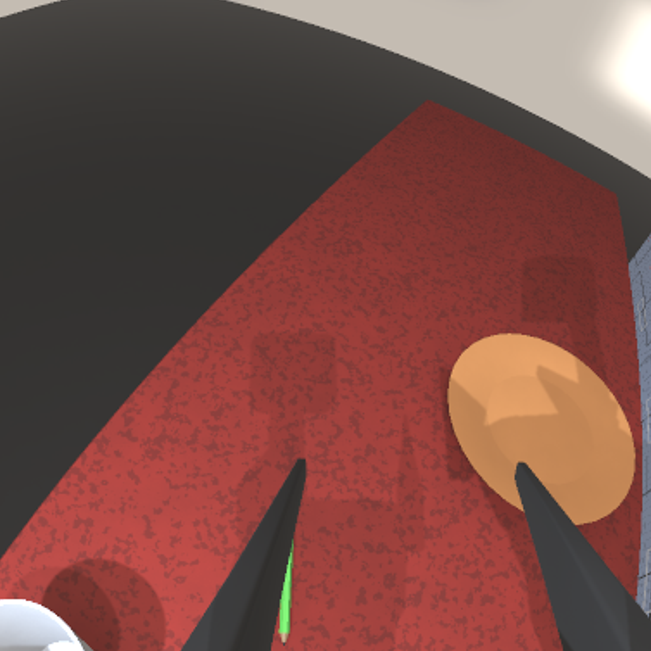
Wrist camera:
> Ranking the plate at (541, 423) and the spot at (152, 135) by distance from the camera, which comes out farther?
1) the spot at (152, 135) 2) the plate at (541, 423)
1)
> Ranking the pencil at (285, 601) and the spot at (415, 496) by distance from the camera, which comes out farther?
1) the spot at (415, 496) 2) the pencil at (285, 601)
1)
> Ranking the spot at (341, 420) and the spot at (59, 173) by distance from the camera, which comes out farther?
1) the spot at (341, 420) 2) the spot at (59, 173)
2)
> Ranking the spot at (643, 304) and the spot at (289, 306) by distance from the camera, which comes out farther?
1) the spot at (643, 304) 2) the spot at (289, 306)
1)
> How far is the plate at (541, 423) located from the spot at (643, 304)?
1) 19.4in 2) 42.3in 3) 62.5in 4) 28.6in
4)
> please estimate depth for the spot at (632, 391)
1) 73.1in 2) 23.5in 3) 41.5in
2)
